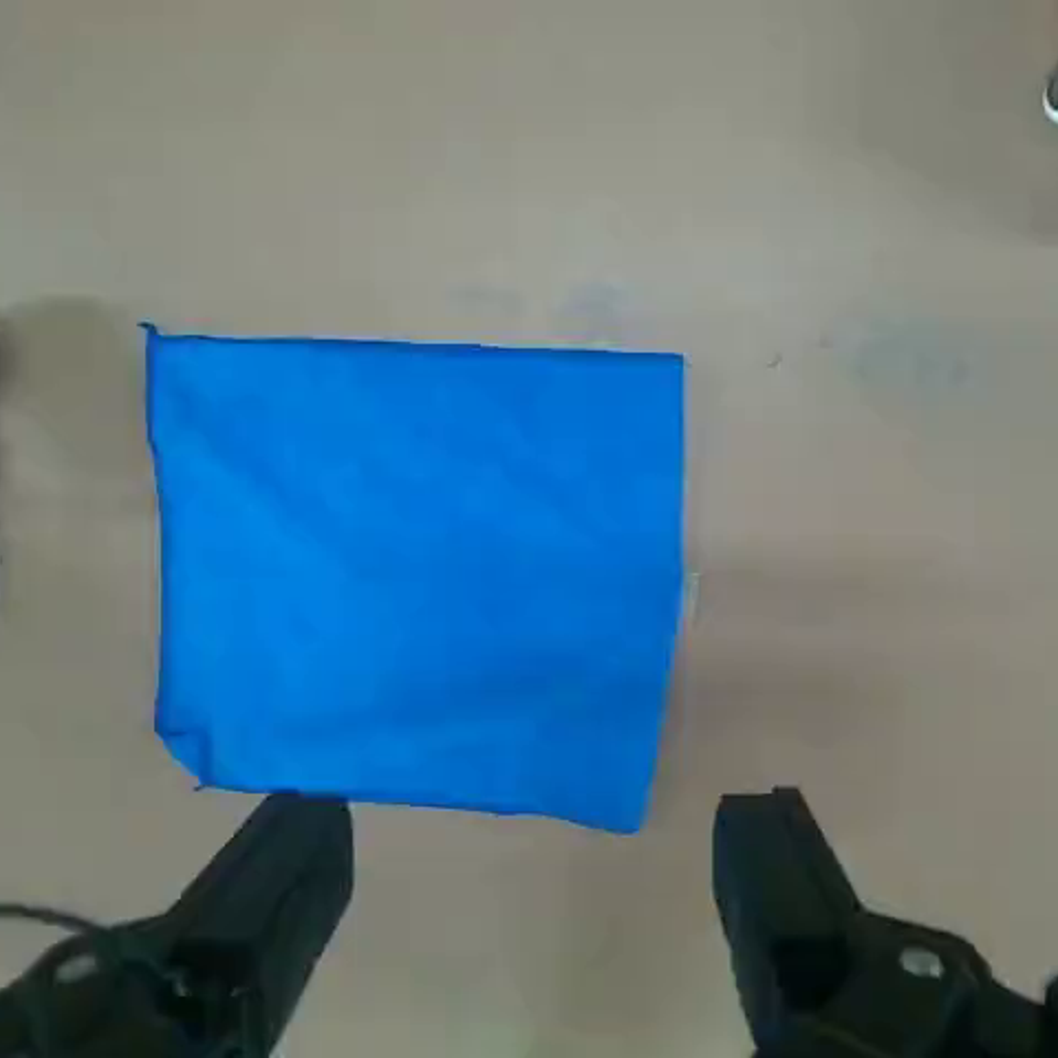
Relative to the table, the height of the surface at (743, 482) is 0.0 inches.
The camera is 23.7 inches above the table.
